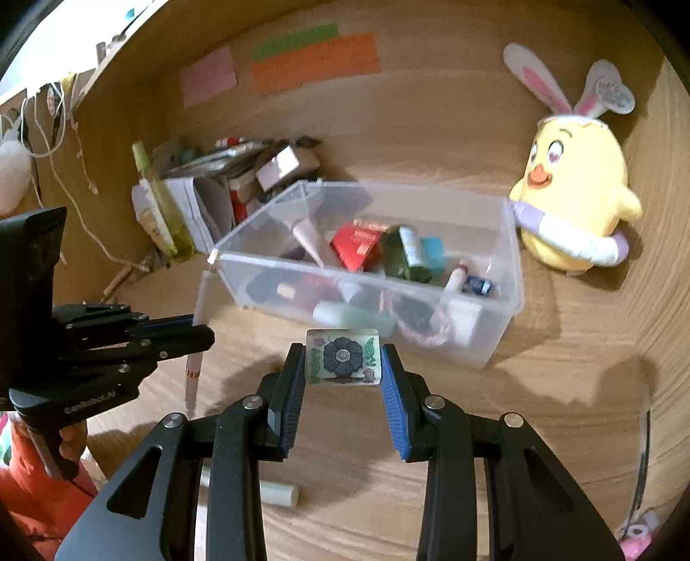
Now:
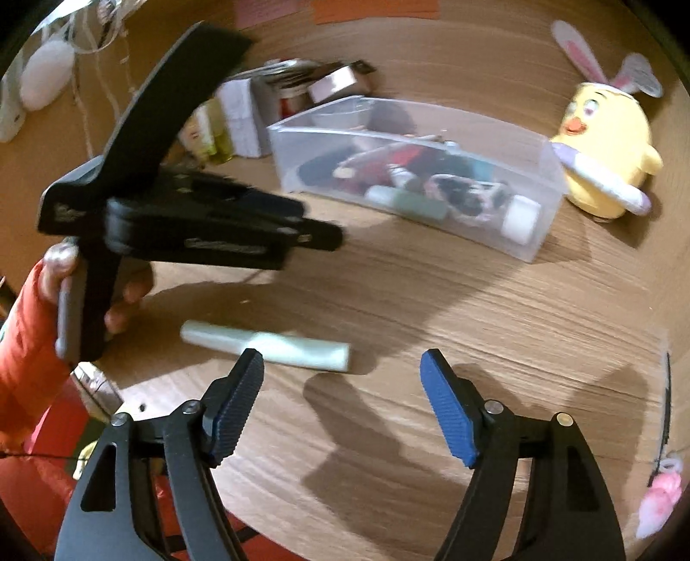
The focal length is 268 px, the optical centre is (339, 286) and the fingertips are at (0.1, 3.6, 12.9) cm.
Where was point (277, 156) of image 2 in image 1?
[225, 274]
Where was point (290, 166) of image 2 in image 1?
[239, 283]
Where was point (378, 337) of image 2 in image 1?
[324, 474]
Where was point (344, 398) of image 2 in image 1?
[298, 524]
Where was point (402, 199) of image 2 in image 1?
[347, 316]
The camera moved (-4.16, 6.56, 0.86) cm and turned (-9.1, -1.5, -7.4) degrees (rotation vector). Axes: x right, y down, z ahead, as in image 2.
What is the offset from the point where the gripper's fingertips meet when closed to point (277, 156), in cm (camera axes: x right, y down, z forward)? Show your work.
Same point in image 1: (225, 274)
Lens distortion: too large to triangulate
Estimated depth ≈ 24.0 cm
Right of the camera ≈ -6.3 cm
Down from the camera ≈ -13.1 cm
Offset = (right, down, depth) − fingertips = (-6.3, -13.1, 24.0) − (0.1, 3.6, 12.9) = (-6.4, -16.7, 11.1) cm
Between the fingers? no
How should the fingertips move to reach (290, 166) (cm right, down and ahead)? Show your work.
Same point in image 1: (239, 283)
Lens distortion: too large to triangulate
Estimated depth ≈ 24.3 cm
Right of the camera ≈ -4.9 cm
Down from the camera ≈ -11.9 cm
Offset = (right, down, depth) − fingertips = (-4.9, -11.9, 24.3) − (0.1, 3.6, 12.9) = (-5.0, -15.5, 11.4) cm
Between the fingers? no
